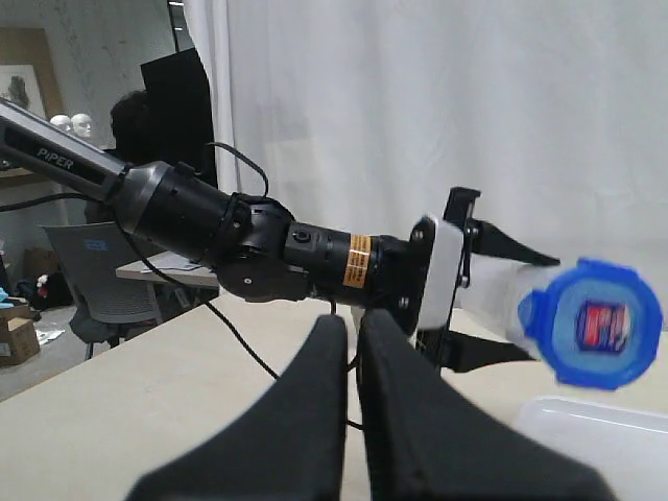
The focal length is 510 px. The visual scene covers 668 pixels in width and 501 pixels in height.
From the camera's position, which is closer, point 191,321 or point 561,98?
point 561,98

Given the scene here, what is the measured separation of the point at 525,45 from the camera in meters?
0.697

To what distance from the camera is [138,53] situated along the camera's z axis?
400.3 centimetres

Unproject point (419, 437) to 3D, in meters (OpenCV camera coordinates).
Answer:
(0.011, 0.026, 0.065)

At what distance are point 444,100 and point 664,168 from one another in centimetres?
30.0

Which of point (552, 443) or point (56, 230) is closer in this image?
point (552, 443)

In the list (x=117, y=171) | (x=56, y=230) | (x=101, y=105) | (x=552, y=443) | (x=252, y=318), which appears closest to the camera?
(x=117, y=171)

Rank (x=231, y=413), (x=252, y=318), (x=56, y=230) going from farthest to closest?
(x=56, y=230), (x=252, y=318), (x=231, y=413)

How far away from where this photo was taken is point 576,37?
664 mm

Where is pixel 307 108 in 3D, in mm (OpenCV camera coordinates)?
(-45, -213, 902)

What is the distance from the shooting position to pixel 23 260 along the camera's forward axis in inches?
141.14

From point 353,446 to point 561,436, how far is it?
0.196 meters

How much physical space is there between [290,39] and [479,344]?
693 mm

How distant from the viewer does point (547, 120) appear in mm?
701

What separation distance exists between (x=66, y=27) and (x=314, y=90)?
3.662 m

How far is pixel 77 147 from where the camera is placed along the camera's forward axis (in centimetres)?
34.0

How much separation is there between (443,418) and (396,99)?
2.563 feet

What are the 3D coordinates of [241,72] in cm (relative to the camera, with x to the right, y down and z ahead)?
(-16.8, -28.8, 94.8)

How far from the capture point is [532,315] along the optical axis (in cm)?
31.0

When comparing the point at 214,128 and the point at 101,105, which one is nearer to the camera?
the point at 214,128

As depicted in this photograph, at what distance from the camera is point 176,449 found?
54.8 centimetres

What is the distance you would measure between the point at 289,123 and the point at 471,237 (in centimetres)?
64.3

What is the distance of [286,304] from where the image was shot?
95.1 centimetres
